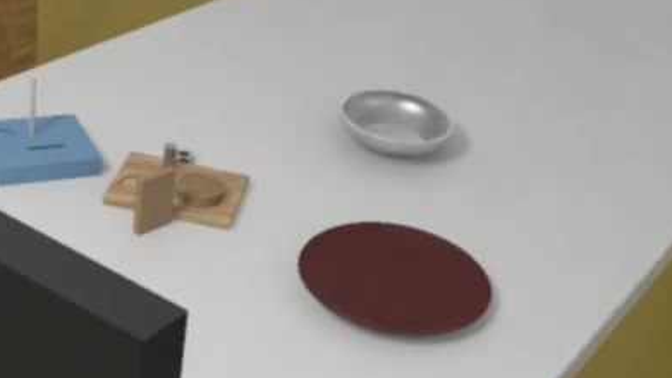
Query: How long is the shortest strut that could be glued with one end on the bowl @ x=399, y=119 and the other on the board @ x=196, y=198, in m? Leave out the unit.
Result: 0.119
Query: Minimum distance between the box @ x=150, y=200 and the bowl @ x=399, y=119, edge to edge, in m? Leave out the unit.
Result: 0.216
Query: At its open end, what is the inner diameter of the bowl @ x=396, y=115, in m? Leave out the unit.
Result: 0.104
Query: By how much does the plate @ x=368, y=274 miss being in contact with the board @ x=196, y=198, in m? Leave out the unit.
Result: 0.066
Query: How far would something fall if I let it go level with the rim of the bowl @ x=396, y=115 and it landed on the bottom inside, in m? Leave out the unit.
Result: 0.024
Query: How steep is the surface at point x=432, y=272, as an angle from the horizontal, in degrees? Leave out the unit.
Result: 0
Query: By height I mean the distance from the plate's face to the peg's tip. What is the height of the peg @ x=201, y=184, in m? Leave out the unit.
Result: 0.011
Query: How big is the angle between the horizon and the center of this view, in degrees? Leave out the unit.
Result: 30
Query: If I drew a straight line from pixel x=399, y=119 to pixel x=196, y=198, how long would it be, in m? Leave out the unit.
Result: 0.280
